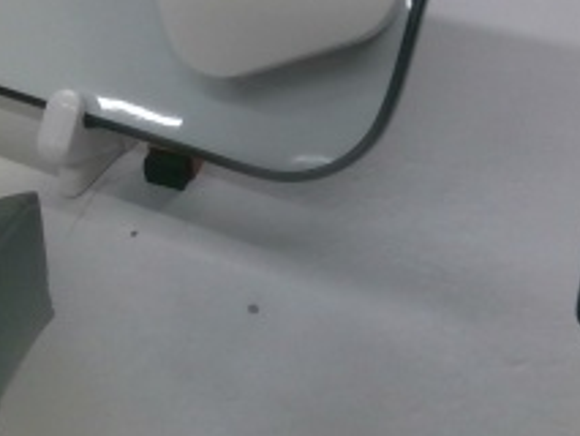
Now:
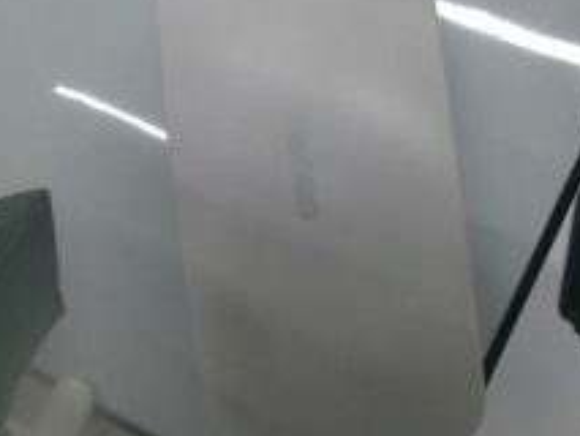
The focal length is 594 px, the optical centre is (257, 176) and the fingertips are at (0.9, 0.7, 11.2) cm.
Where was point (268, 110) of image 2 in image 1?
out of view
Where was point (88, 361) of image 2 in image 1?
[75, 77]
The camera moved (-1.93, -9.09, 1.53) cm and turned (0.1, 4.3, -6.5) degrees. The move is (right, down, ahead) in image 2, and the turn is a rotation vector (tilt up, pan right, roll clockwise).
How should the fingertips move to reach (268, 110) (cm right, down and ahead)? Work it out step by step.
In image 1: out of view, so can't triangulate
Depth by eye ≈ 14.0 cm
Right of the camera = (x - centre x) · depth / focal length = (268 - 257) · 14.0 / 594 = 0.3 cm
Down from the camera = (y - centre y) · depth / focal length = (110 - 176) · 14.0 / 594 = -1.6 cm
Offset = (right, down, depth) - fingertips = (0.3, -1.6, 14.0) - (0.9, 0.7, 11.2) = (-0.6, -2.3, 2.8) cm
Between the fingers? no
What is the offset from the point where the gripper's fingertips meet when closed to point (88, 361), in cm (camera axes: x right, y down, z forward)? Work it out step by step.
In image 1: (75, 77)
Lens distortion: small
Corrected for the turn = (75, 77) rotated by (-0.1, -4.3, 6.5) degrees = (38, 52)
Disparity in y = 52 - 361 = -309 px
Pixels from centre = 52 - 176 = -124 px
Depth = (focal length · move down - pixels from centre · move ahead) / disparity = (594 · (-9.09) - (-124) · 1.53) / (-309) = (-5399.46 - (-189.72)) / (-309) = -5209.74 / (-309) = 16.9 cm
Right of the camera = (x - centre x) · depth / focal length = (88 - 257) · 16.9 / 594 = -4.8 cm
Down from the camera = (y - centre y) · depth / focal length = (361 - 176) · 16.9 / 594 = 5.3 cm
Offset = (right, down, depth) - fingertips = (-4.8, 5.3, 16.9) - (0.9, 0.7, 11.2) = (-5.7, 4.6, 5.7) cm
Between the fingers? no
